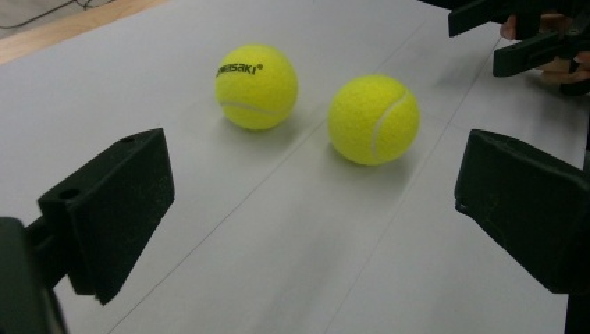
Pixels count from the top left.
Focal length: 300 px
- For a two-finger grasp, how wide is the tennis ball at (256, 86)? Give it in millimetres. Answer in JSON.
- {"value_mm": 61}
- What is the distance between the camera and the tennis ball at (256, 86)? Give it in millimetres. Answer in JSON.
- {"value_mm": 214}
